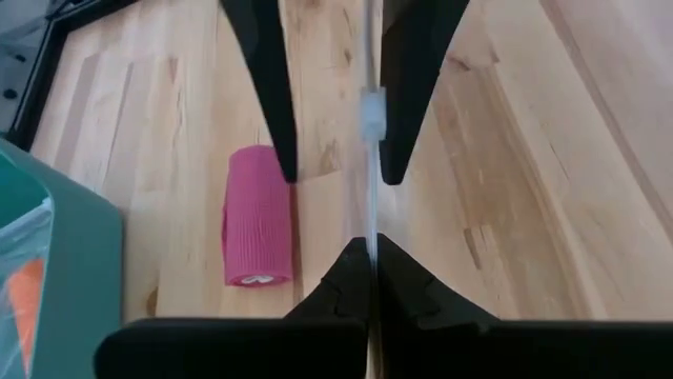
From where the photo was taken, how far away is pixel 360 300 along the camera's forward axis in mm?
64

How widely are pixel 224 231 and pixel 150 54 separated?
301 millimetres

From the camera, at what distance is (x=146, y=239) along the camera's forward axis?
0.307m

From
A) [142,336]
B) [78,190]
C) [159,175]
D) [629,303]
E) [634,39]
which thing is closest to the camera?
[142,336]

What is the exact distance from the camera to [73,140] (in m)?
0.402

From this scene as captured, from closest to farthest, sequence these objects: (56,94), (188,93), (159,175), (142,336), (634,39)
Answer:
1. (142,336)
2. (634,39)
3. (159,175)
4. (188,93)
5. (56,94)

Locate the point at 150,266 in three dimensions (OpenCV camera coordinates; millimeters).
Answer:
(-163, 64, 294)

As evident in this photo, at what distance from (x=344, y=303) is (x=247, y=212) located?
0.621 feet

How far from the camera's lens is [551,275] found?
0.652ft

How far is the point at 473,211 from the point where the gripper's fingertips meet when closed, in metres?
0.142

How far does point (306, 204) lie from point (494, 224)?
0.136 m

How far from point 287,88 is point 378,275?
0.181 ft

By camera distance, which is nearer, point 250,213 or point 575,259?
point 575,259

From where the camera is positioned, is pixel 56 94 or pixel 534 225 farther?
pixel 56 94

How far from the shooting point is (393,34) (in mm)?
105

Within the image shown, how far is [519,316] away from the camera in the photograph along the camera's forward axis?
0.196 meters

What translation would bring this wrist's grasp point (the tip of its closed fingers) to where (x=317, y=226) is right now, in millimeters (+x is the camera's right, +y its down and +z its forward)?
(-27, 7, 149)

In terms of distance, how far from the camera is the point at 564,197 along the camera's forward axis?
21.2 centimetres

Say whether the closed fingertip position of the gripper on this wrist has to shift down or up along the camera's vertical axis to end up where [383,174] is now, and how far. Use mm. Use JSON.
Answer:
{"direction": "up", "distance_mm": 25}

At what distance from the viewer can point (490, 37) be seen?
274mm

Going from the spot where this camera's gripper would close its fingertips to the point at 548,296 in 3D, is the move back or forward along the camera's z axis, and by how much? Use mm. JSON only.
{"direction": "forward", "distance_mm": 86}

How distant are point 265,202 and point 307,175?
50 mm

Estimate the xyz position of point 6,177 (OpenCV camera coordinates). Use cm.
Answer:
(-27.7, -1.3, 28.1)

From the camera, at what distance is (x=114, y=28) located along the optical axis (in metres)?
0.472

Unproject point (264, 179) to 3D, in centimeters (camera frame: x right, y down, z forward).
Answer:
(-5.5, -1.0, 25.0)

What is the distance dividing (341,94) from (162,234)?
20.3 cm

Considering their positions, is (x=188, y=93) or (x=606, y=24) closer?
(x=606, y=24)
